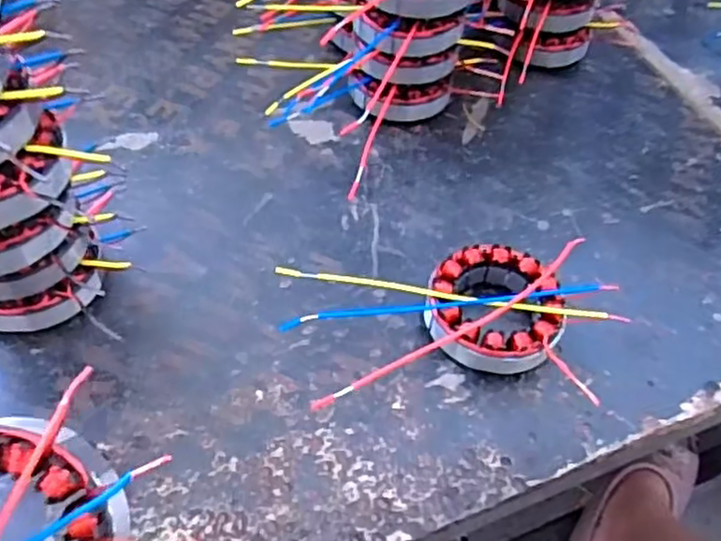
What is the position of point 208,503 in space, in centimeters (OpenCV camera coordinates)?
(-8.1, 12.5, 36.5)

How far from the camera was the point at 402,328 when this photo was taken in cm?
44.5

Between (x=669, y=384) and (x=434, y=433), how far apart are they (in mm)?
158

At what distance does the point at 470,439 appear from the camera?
1.315 ft

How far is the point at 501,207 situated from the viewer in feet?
1.706

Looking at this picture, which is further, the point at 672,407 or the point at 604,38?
the point at 604,38

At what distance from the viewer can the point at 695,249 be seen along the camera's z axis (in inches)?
19.99

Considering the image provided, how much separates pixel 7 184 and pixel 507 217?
0.337 metres

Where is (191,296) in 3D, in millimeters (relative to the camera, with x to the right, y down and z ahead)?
(-110, 17, 446)

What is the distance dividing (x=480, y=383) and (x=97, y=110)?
14.72 inches

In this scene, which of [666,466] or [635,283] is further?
[666,466]

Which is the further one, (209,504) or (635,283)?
(635,283)

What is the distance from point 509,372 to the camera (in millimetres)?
420

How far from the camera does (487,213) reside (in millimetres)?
515

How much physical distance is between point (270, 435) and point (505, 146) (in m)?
0.314

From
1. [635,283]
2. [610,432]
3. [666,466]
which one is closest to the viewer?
[610,432]

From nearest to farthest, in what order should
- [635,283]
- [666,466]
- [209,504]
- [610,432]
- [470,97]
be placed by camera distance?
[209,504] → [610,432] → [635,283] → [470,97] → [666,466]

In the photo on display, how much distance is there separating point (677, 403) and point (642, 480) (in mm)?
345

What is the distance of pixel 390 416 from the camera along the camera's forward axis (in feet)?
1.334

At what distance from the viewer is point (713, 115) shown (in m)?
0.608

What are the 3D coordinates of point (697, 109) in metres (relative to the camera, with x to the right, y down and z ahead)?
(0.302, -0.144, 0.612)

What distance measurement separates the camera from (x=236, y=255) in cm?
47.1

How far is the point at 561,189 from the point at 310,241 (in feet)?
0.672
